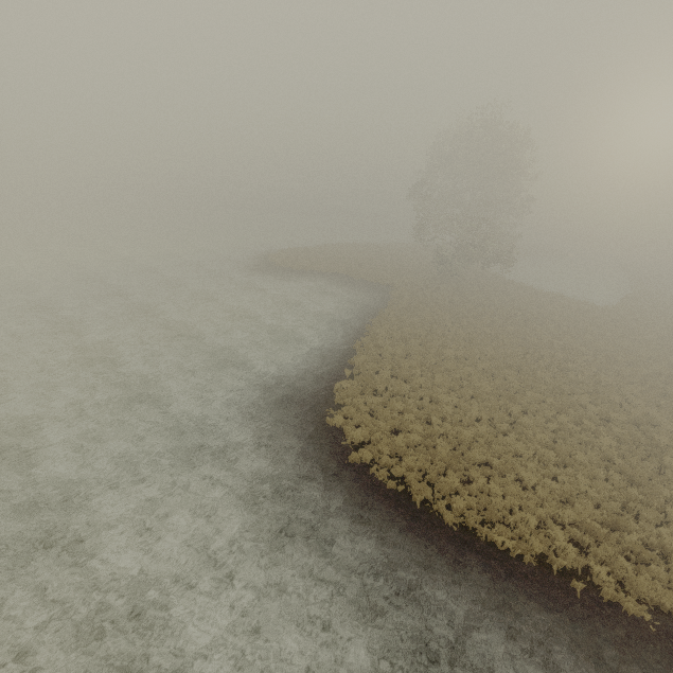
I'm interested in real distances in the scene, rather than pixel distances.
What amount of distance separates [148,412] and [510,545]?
1553 centimetres

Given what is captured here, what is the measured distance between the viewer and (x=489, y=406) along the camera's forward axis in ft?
60.0

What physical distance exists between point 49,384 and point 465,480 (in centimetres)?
2036

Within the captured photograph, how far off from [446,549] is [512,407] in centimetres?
933

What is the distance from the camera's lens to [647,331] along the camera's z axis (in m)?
31.3

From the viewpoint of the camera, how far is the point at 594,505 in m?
13.3

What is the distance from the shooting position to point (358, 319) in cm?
2836

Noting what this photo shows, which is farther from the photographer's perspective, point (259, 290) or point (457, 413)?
point (259, 290)

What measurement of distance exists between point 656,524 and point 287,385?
54.3 feet

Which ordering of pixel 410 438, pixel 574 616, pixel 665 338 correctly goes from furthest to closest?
1. pixel 665 338
2. pixel 410 438
3. pixel 574 616

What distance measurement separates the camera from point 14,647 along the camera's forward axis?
26.9 feet

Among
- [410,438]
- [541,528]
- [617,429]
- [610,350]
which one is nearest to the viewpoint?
[541,528]

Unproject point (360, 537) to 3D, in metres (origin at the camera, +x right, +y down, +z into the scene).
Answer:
(0.81, 6.71, 11.29)

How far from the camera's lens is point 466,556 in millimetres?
11011

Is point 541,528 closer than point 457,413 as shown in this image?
Yes

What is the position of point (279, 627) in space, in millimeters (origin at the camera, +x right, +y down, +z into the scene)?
(-1516, 7720, 8971)

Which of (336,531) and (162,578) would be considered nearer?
(162,578)

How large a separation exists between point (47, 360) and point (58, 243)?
32.3 m

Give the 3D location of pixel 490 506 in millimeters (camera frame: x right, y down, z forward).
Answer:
(5675, 6261, 12523)

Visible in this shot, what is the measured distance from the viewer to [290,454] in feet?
46.8
